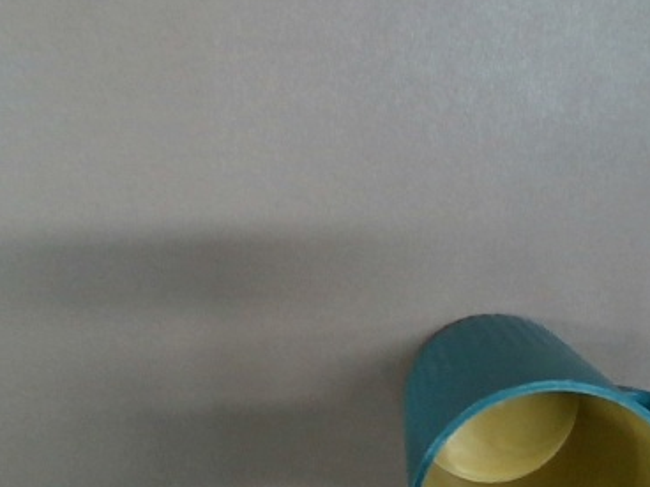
distance from camera to the small dark teal ribbed cup at (x=551, y=477)? Roughly is fine. Answer: Approximately 26 cm.
Pixel (x=412, y=182) is how far from the camera? Roughly is fine. Answer: Approximately 27 cm.
How far is pixel (x=433, y=83) from me, looking through this camera? Roughly is fine. Answer: Approximately 26 cm.
What's the camera's distance to pixel (x=80, y=394)? Roughly is fine. Answer: Approximately 29 cm.
What's the camera's distance to pixel (x=483, y=30)? Roughly is fine. Answer: Approximately 26 cm.
what depth is pixel (x=334, y=267) at
Roughly is fine. Answer: Approximately 27 cm.
Guess how far pixel (x=604, y=336) is from the lens. Roughly is fine. Answer: Approximately 27 cm.
